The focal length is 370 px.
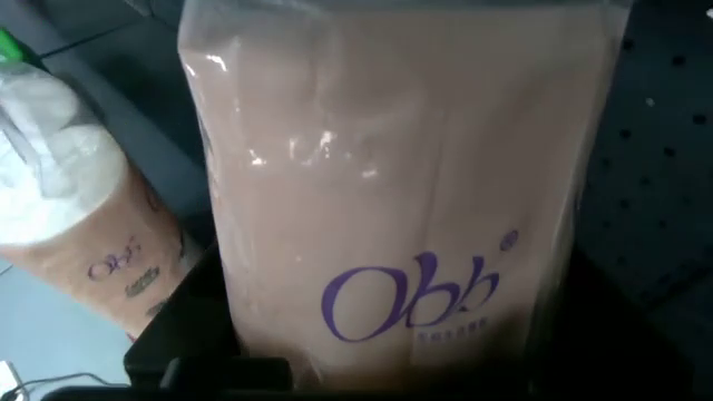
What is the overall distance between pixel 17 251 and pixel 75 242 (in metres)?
0.021

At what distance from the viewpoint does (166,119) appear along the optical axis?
0.531 meters

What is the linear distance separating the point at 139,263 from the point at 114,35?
686mm

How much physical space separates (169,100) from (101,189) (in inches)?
17.01

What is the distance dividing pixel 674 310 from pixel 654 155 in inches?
4.69

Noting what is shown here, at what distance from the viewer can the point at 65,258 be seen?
17.6 centimetres

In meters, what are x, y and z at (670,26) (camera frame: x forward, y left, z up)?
(0.199, -0.171, 0.093)

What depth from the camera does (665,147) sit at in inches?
8.85

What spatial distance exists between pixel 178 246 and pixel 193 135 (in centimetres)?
30.8

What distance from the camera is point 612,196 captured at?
258 mm

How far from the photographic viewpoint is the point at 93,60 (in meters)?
0.646

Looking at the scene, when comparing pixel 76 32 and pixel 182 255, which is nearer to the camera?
pixel 182 255

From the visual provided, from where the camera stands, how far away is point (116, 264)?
0.651 ft

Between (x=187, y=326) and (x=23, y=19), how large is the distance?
1.016 meters

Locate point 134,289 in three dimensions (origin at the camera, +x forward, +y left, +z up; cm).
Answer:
(21.6, 12.9, -5.3)

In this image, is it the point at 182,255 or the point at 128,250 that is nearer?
the point at 128,250

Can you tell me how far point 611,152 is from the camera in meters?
0.246

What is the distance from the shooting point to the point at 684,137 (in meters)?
0.216

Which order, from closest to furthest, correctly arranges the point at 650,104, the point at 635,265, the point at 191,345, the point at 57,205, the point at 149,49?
1. the point at 191,345
2. the point at 57,205
3. the point at 650,104
4. the point at 635,265
5. the point at 149,49

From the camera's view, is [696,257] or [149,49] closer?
[696,257]

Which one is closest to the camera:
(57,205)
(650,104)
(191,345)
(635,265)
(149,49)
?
(191,345)

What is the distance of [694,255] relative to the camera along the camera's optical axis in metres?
0.240

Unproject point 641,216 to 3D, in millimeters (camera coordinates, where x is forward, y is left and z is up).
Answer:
(251, -196, -12)
